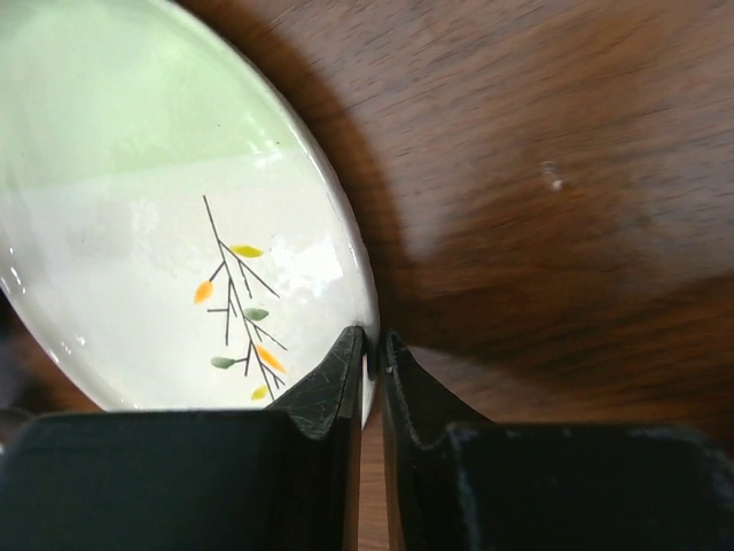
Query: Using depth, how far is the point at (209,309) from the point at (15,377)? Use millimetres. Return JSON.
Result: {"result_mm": 238}
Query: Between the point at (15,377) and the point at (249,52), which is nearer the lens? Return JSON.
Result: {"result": "point at (249,52)"}
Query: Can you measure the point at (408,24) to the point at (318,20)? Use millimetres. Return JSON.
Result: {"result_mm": 26}
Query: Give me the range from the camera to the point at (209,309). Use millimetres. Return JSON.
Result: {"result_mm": 179}
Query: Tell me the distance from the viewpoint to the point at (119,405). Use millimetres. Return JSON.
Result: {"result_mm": 237}
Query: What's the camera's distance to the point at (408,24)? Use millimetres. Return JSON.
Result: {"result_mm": 109}
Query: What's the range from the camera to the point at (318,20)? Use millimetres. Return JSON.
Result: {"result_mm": 118}
